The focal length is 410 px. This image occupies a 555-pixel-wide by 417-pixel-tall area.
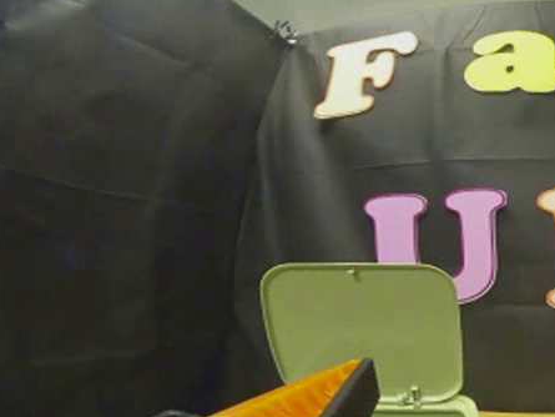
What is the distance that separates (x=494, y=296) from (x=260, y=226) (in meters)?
0.636

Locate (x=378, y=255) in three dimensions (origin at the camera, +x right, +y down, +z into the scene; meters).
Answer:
(0.220, 0.118, 0.844)

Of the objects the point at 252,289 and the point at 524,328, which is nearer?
the point at 524,328

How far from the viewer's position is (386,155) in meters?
0.888

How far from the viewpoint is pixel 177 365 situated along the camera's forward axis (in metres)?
0.857

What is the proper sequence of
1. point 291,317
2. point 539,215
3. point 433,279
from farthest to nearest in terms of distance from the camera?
1. point 539,215
2. point 291,317
3. point 433,279

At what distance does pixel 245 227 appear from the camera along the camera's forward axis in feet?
3.579

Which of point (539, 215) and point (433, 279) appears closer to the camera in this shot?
point (433, 279)

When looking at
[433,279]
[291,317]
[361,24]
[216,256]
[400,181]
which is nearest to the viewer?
[433,279]

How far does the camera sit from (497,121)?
2.396ft

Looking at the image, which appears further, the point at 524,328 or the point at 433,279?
the point at 524,328

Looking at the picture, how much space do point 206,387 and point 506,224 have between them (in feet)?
2.777

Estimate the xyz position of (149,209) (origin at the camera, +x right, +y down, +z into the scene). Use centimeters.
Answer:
(-29.4, 0.2, 85.0)

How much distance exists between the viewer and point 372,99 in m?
0.984

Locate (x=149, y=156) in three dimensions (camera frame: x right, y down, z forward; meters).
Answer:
(-0.302, -0.121, 0.856)

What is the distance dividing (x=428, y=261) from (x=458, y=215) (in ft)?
0.422

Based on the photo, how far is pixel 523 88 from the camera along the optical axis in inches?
28.26

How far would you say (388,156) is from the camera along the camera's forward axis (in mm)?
883

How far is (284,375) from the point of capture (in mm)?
403

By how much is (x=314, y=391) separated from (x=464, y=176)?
0.739 metres

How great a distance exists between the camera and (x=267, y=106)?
122.9cm

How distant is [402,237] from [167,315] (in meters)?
0.573

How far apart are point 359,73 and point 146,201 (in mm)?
692
